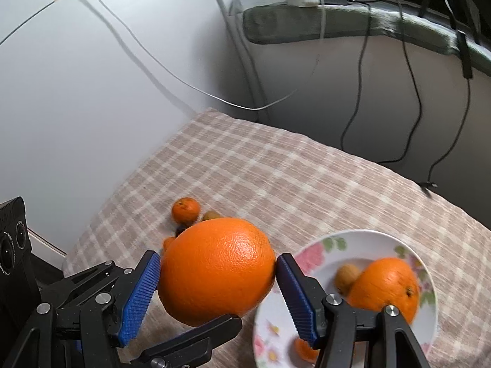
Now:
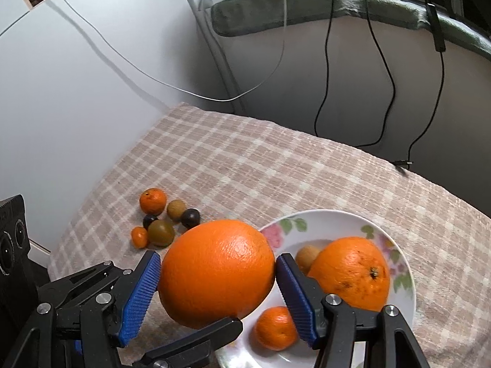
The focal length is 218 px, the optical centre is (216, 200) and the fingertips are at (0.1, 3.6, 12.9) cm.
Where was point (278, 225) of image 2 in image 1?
[321, 244]
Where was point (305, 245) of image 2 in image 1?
[344, 264]
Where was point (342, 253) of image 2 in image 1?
[383, 274]
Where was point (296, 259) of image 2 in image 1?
[336, 276]
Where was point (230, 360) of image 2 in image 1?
out of view
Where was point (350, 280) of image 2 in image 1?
[392, 298]
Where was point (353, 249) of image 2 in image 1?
[392, 270]
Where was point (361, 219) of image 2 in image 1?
[393, 238]
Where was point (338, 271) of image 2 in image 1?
[382, 290]
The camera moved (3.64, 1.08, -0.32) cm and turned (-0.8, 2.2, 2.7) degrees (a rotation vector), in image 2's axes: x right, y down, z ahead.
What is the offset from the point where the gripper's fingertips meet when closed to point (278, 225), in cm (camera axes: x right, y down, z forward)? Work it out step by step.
Same point in image 1: (321, 244)
Lens distortion: too large to triangulate
Depth by eye ≈ 19.2 cm
Right of the camera ≈ 5.7 cm
Down from the camera ≈ 2.3 cm
From the fingertips = (right, down, depth) - fingertips = (5.7, 2.3, 19.2) - (0.1, 3.6, 12.9) = (5.6, -1.3, 6.3) cm
If I closed now, would that point be between the fingertips? no
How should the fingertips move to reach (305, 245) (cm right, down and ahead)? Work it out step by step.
Same point in image 1: (344, 264)
Lens distortion: too large to triangulate
Depth by eye ≈ 18.5 cm
Right of the camera ≈ 8.1 cm
Down from the camera ≈ 4.2 cm
From the fingertips = (right, down, depth) - fingertips = (8.1, 4.2, 18.5) - (0.1, 3.6, 12.9) = (8.0, 0.6, 5.6) cm
If I closed now, would that point be between the fingertips? no
